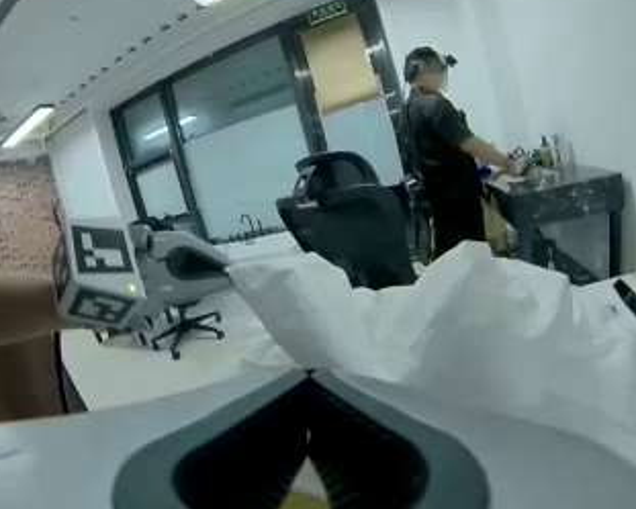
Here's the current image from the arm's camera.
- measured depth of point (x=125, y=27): 84.4 in
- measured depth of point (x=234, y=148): 123.3 in
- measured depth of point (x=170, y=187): 137.9 in
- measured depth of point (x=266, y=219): 130.0 in
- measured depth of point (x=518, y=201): 43.0 in
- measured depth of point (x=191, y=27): 94.8 in
